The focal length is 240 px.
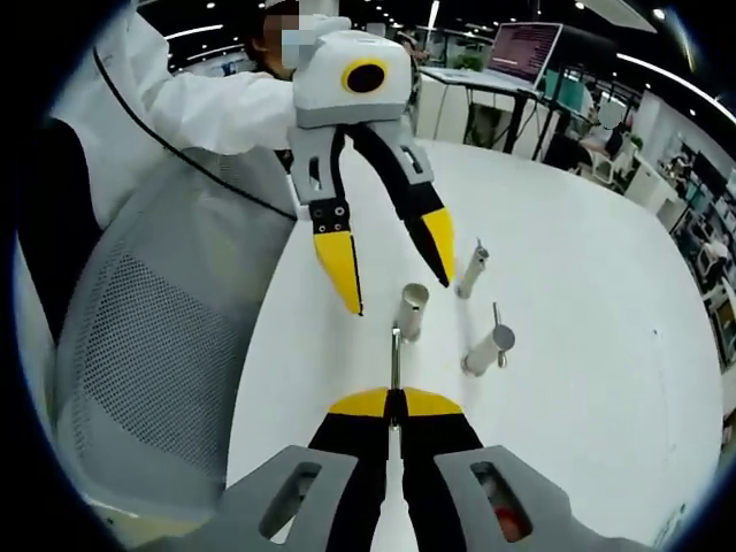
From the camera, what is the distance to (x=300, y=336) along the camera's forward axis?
0.22 metres

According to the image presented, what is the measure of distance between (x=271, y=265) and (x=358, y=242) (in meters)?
0.12

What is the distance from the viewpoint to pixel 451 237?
5.95 inches

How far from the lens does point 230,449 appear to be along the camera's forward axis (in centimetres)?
14.7

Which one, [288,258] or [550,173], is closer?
[288,258]

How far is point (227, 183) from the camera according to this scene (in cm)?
23.3

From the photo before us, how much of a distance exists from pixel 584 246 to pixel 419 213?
35.9 centimetres

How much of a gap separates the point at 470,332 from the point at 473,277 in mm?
54

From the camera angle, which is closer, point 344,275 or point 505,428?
point 344,275

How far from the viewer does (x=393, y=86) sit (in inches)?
4.62

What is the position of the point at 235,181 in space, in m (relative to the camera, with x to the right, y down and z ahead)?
(-0.184, -0.124, 0.243)

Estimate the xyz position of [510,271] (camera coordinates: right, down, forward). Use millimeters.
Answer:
(154, -12, 270)

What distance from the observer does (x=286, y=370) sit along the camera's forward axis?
0.649 ft

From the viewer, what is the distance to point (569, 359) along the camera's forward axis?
20.1cm

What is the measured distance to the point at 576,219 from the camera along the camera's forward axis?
0.35 meters

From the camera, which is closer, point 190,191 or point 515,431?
point 515,431

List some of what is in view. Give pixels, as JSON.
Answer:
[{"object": "cotter pin", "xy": [396, 352]}]

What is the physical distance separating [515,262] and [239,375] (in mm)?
360
